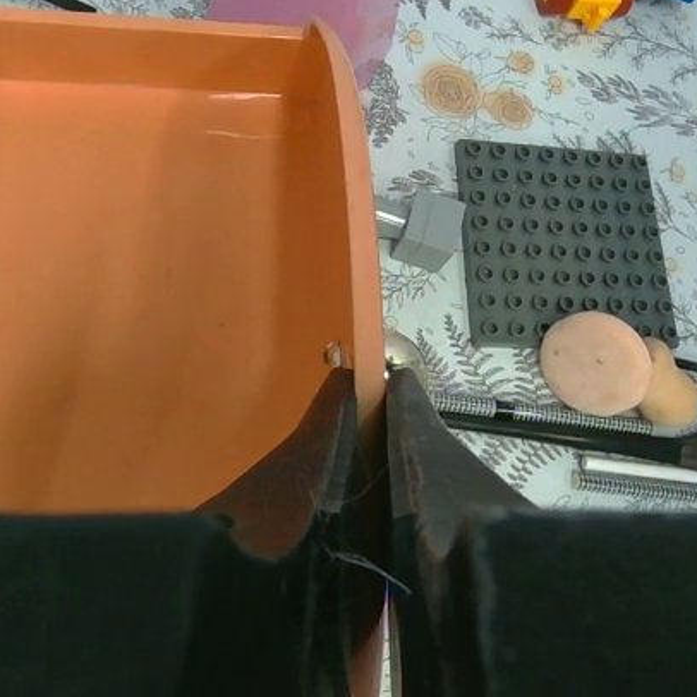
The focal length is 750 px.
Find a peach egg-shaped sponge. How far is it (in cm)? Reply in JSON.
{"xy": [594, 349], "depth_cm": 39.3}
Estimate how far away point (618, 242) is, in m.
0.453
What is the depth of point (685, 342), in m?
0.451
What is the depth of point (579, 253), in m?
0.440
